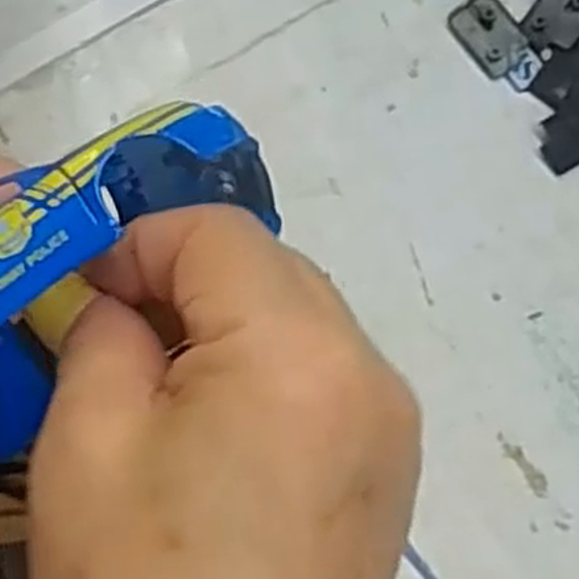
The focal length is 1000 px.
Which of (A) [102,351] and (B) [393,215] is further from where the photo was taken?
(B) [393,215]

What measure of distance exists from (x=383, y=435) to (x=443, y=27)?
20.5 cm

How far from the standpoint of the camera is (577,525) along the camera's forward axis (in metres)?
0.31

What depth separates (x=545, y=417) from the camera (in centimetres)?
31.8

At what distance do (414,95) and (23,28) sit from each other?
13.7 centimetres

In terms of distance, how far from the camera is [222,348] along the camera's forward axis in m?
0.18

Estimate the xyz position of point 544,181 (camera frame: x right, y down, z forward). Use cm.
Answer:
(8.2, -3.6, 33.6)

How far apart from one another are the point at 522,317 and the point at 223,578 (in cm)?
18.4

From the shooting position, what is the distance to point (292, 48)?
0.34 meters

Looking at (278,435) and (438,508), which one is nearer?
(278,435)

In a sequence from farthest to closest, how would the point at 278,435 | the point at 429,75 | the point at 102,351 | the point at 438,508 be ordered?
the point at 429,75
the point at 438,508
the point at 102,351
the point at 278,435

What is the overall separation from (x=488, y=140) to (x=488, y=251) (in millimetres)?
39

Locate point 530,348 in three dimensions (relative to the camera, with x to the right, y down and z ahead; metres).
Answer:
(0.073, 0.018, 0.323)

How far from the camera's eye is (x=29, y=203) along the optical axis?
202 mm

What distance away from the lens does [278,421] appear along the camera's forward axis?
0.17 meters

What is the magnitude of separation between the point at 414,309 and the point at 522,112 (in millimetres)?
78

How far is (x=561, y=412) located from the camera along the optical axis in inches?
12.58

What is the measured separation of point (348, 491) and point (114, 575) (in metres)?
0.04

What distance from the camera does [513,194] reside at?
0.34m

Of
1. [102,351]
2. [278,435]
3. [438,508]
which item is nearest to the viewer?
[278,435]

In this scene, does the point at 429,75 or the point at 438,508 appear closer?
the point at 438,508

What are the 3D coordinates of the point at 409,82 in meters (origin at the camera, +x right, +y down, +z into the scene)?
(0.040, -0.070, 0.342)

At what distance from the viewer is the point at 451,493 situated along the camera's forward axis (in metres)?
0.31
